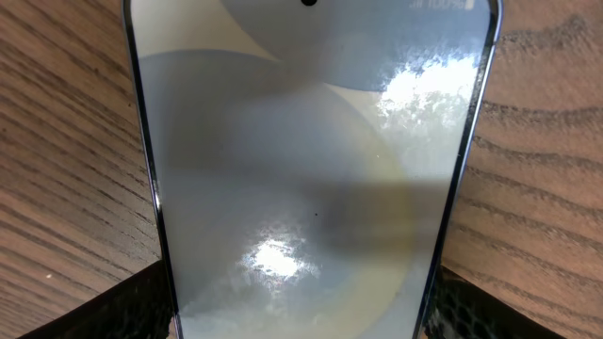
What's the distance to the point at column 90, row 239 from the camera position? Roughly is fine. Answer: The point at column 90, row 239 sits 4 in from the camera.
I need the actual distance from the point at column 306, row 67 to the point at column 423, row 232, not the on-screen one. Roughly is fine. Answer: Straight-line distance, the point at column 306, row 67 to the point at column 423, row 232: 2 in.
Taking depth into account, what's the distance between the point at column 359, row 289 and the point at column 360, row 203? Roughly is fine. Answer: In the real scene, the point at column 359, row 289 and the point at column 360, row 203 are separated by 1 in, point to point.
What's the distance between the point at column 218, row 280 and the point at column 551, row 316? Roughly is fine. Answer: A straight line from the point at column 218, row 280 to the point at column 551, row 316 would be 4 in long.
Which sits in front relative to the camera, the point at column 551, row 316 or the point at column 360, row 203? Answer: The point at column 551, row 316 and the point at column 360, row 203 differ in depth, and the closer of them is the point at column 360, row 203.
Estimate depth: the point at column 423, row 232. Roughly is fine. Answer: In camera coordinates, the point at column 423, row 232 has a depth of 3 in.
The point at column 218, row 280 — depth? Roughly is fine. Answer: The z-distance from the camera to the point at column 218, row 280 is 3 in.
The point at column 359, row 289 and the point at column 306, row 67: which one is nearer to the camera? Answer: Of the point at column 359, row 289 and the point at column 306, row 67, nearest the camera position is the point at column 306, row 67.
